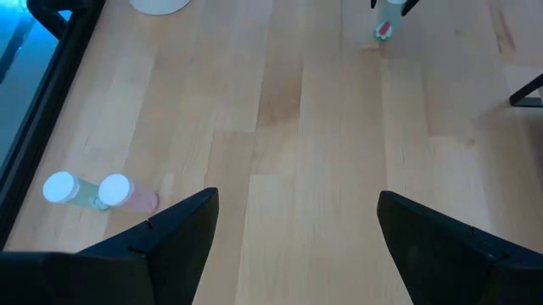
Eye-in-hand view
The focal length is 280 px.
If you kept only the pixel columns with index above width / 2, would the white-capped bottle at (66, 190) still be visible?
no
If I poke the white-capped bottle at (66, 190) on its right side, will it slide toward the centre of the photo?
no
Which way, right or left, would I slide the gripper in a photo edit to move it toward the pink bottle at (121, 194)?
left
